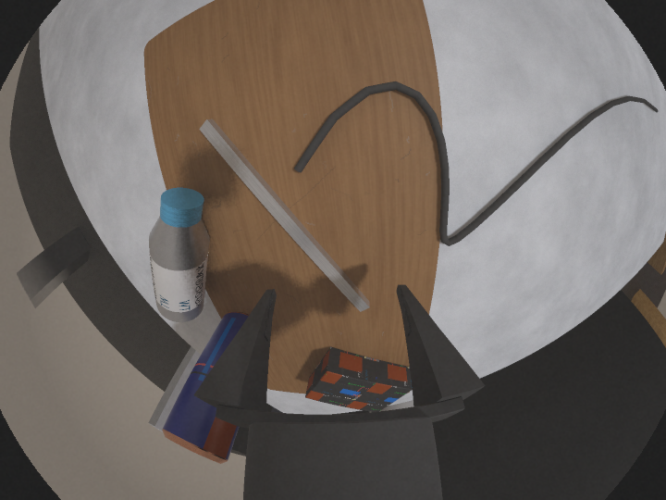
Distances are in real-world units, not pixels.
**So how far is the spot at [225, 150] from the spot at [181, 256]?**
Roughly 7.2 centimetres

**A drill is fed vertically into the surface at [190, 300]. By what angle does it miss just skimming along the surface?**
Roughly 31°

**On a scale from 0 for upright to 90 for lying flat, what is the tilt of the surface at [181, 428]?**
Roughly 0°

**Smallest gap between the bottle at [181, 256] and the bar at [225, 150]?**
Roughly 2.8 centimetres

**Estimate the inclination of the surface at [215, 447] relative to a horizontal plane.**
Roughly 90°

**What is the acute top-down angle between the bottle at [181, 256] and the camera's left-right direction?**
Roughly 66°

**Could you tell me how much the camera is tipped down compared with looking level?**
Roughly 60°

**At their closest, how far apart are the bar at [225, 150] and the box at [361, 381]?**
Roughly 6.2 centimetres

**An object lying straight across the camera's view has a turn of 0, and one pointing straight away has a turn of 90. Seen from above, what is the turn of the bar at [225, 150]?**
Roughly 52°

